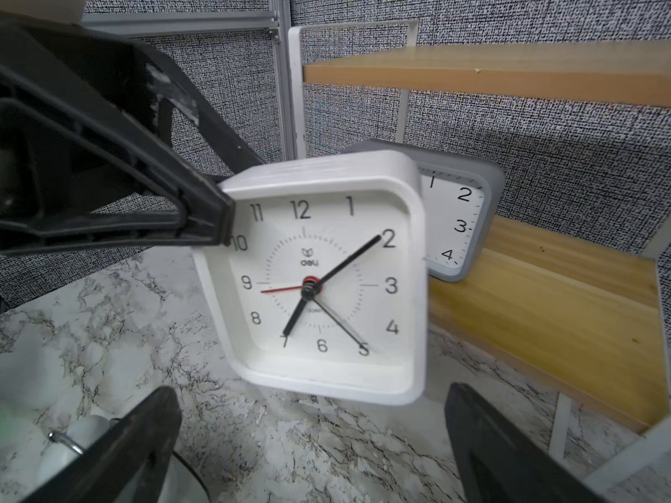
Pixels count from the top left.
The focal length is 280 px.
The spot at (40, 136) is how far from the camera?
Looks like 0.076 m.

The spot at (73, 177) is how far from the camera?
Looks like 0.093 m.

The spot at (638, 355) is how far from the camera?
Looks like 0.228 m.

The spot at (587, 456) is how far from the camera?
Looks like 0.326 m.

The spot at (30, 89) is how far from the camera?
Looks like 0.066 m.

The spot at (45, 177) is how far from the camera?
Looks like 0.082 m.

